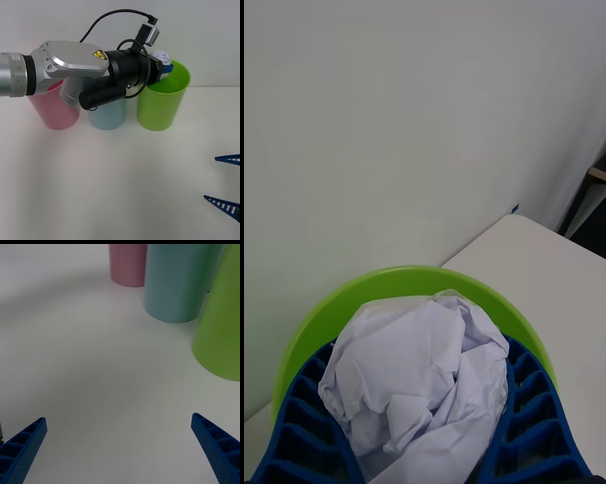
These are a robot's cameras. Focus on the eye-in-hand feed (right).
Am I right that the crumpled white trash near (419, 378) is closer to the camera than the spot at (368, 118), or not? yep
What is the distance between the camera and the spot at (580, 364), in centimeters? 42 centimeters
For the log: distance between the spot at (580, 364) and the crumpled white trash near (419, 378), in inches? 17 inches
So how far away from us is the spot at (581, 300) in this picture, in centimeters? 50 centimeters
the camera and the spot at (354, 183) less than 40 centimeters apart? yep
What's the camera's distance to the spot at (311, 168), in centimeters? 24 centimeters
